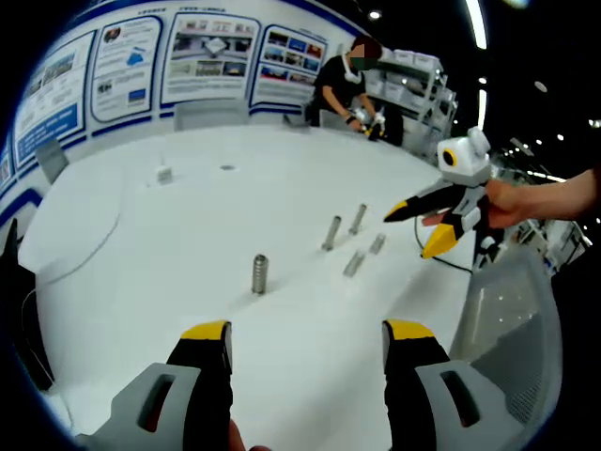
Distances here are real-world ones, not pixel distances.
Question: dist the point at (226, 146) to the point at (431, 271)? No need to be exact.
Answer: 70 centimeters

Question: Check whether the distance from the camera to the point at (297, 385) is below 32 centimeters.
Answer: Yes

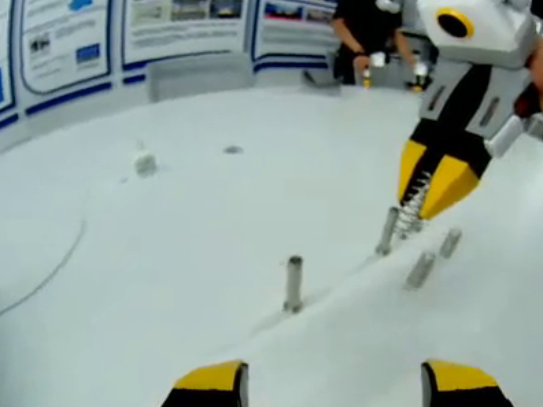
Question: dist the point at (295, 387) to the point at (215, 198)? No need to be exact.
Answer: 27 centimeters

Question: Check whether the distance from the camera to the point at (295, 387) is below 34 centimeters.
Answer: Yes

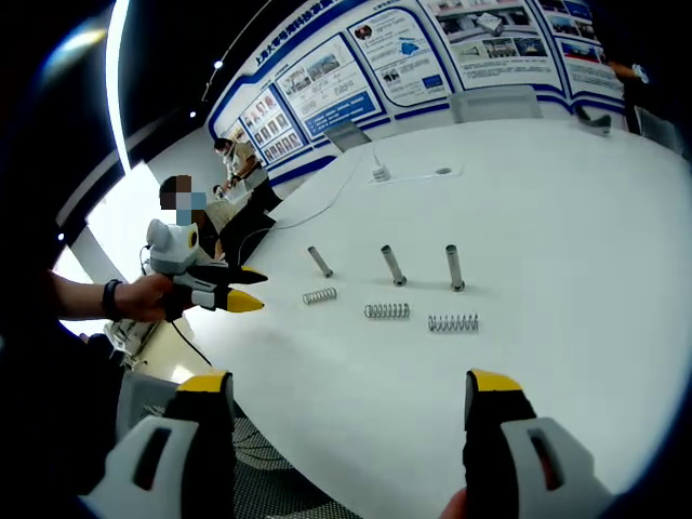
Question: dist the point at (215, 160) to the point at (296, 314)? No need to be exact.
Answer: 523 centimeters

Question: Check whether the distance from the camera to the point at (197, 180) is below 700 centimeters.
Answer: Yes

